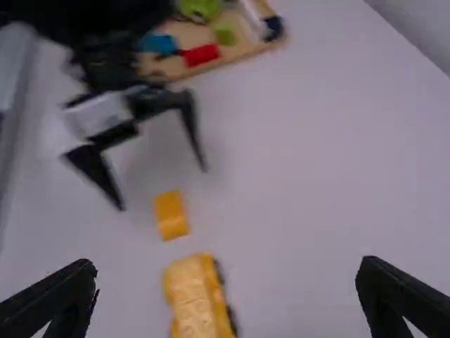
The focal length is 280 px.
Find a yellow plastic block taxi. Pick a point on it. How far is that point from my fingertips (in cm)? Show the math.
Where the fingertips would meet: at (227, 273), depth ≈ 9.5 cm
Yellow plastic block taxi: at (193, 278), depth ≈ 26.9 cm
Ahead = object depth - fingertip depth = 26.9 - 9.5 = 17.4 cm
Right of the fingertips ≈ -3.3 cm
Down from the fingertips ≈ 6.9 cm
Distance = √(ahead² + right² + down²) = √(17.4² + (-3.3)² + 6.9²) = 19.0 cm
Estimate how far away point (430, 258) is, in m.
0.28
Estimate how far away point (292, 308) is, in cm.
27.8
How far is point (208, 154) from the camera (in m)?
0.39
